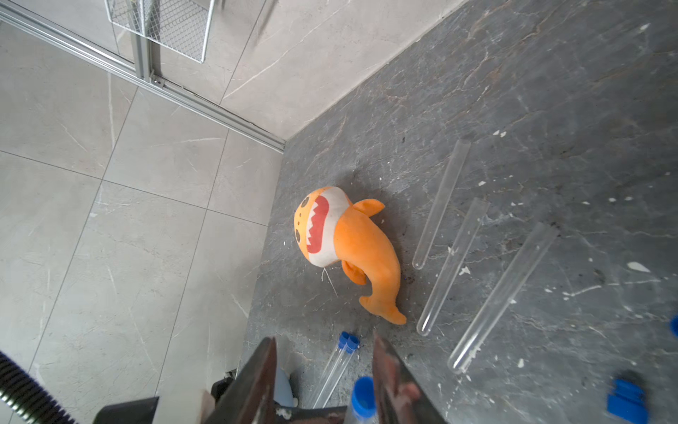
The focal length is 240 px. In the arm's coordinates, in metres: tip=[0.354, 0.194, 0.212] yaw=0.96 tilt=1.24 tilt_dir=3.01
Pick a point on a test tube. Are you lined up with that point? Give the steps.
Test tube: pixel (542, 236)
Going straight down, the gripper lands at: (328, 347)
Gap right in the picture ≈ 0.050 m
Gap up in the picture ≈ 0.084 m
Picture right, in the arm's axes = (cos(yaw), sin(yaw)) = (cos(0.96), sin(0.96)) = (0.574, 0.819)
Picture up, in the arm's axes = (-sin(yaw), cos(yaw)) = (-0.819, 0.574)
Move = gap right × picture right + gap up × picture up = 0.050 × (0.574, 0.819) + 0.084 × (-0.819, 0.574) = (-0.040, 0.089) m
Goal = tip + move = (0.354, 0.194) + (-0.040, 0.089) = (0.314, 0.283) m
Length of the move = √((-0.040)² + 0.089²) = 0.098 m
Lined up (within 0.02 m)? 0.098 ≥ 0.02, so no
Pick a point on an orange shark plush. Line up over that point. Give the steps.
Orange shark plush: pixel (337, 233)
Going straight down, the gripper lands at: (328, 347)
Gap right in the picture ≈ -0.142 m, ignoring height (the point only appears right of the landing spot because of the viewpoint)
Gap up in the picture ≈ 0.138 m
Picture right, in the arm's axes = (cos(yaw), sin(yaw)) = (cos(0.96), sin(0.96)) = (0.574, 0.819)
Picture up, in the arm's axes = (-sin(yaw), cos(yaw)) = (-0.819, 0.574)
Move = gap right × picture right + gap up × picture up = -0.142 × (0.574, 0.819) + 0.138 × (-0.819, 0.574) = (-0.195, -0.037) m
Goal = tip + move = (0.354, 0.194) + (-0.195, -0.037) = (0.159, 0.157) m
Length of the move = √((-0.195)² + (-0.037)²) = 0.198 m
Lined up to begin with (within 0.02 m)? 0.198 ≥ 0.02, so no
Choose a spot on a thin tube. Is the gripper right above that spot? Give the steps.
Thin tube: pixel (462, 146)
Going straight down, the gripper lands at: (328, 347)
Gap right in the picture ≈ 0.018 m
Gap up in the picture ≈ 0.202 m
Picture right, in the arm's axes = (cos(yaw), sin(yaw)) = (cos(0.96), sin(0.96)) = (0.574, 0.819)
Picture up, in the arm's axes = (-sin(yaw), cos(yaw)) = (-0.819, 0.574)
Move = gap right × picture right + gap up × picture up = 0.018 × (0.574, 0.819) + 0.202 × (-0.819, 0.574) = (-0.155, 0.131) m
Goal = tip + move = (0.354, 0.194) + (-0.155, 0.131) = (0.199, 0.325) m
Length of the move = √((-0.155)² + 0.131²) = 0.203 m
Lined up (within 0.02 m)? 0.203 ≥ 0.02, so no
